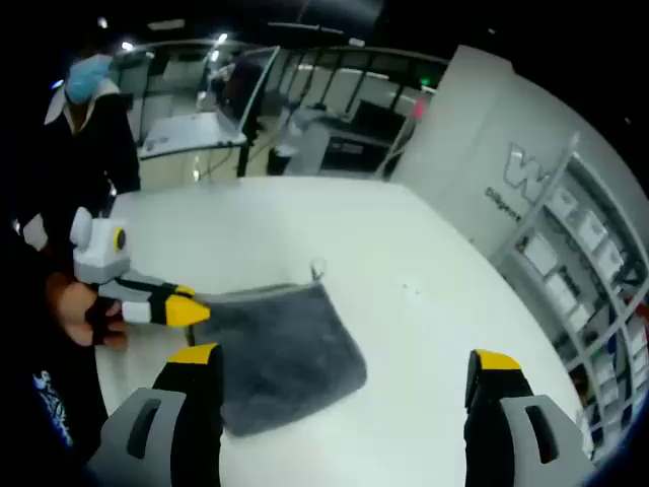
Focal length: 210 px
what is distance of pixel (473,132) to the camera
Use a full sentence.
In camera coordinates, pixel (473,132) has a depth of 1753 mm.
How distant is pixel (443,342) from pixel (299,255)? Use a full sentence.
The real-world distance between pixel (299,255) and pixel (443,342) is approximately 339 mm.
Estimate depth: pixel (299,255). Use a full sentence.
From the lens, pixel (299,255) is about 407 mm away.
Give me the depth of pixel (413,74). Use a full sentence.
The picture puts pixel (413,74) at a depth of 2488 mm.
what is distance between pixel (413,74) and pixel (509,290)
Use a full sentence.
A string stretched from pixel (413,74) to pixel (509,290) would measure 3636 mm.
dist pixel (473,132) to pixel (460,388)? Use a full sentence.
Measured in 3D, the distance from pixel (473,132) to pixel (460,388) is 2484 mm.
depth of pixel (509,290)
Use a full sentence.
Looking through the camera, pixel (509,290) is about 691 mm away.
